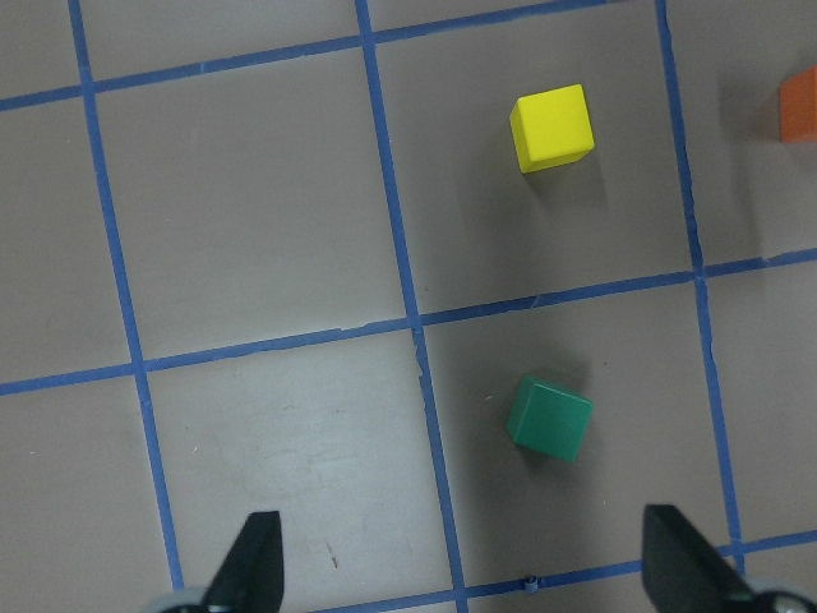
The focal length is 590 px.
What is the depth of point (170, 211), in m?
0.500
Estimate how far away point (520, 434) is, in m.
0.451
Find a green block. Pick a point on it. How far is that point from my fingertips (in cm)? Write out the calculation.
Where the fingertips would meet: at (457, 521), depth: about 16.0 cm
Green block: at (549, 418), depth: about 45.0 cm
Forward = object depth - fingertip depth = 45.0 - 16.0 = 29.0 cm
Right of the fingertips: about 9.2 cm
Down from the fingertips: about 2.6 cm
Total distance = sqrt(forward^2 + right^2 + down^2) = sqrt(29.0^2 + 9.2^2 + 2.6^2) = 30.5 cm
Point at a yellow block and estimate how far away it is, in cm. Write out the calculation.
Position in the image: (552, 128)
Edges: (514, 137), (588, 120)
Apparent size = sqrt((588 - 514)^2 + (137 - 120)^2) = 76 px
Actual size: about 5.7 cm
Distance from the camera = focal length * actual size / apparent size = 590 * 5.7 / 76 = 44.2 cm
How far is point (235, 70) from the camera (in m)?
0.494
